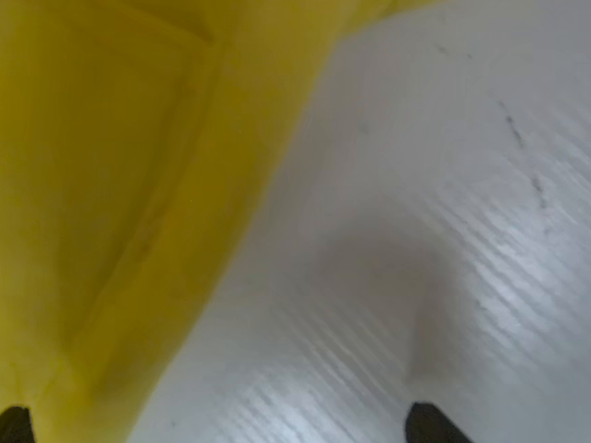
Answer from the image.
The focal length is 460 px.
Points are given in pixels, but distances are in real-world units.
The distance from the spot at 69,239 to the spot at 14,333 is 2.8 cm.
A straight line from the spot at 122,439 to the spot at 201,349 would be 3.3 cm long.
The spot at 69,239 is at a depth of 11.0 cm.
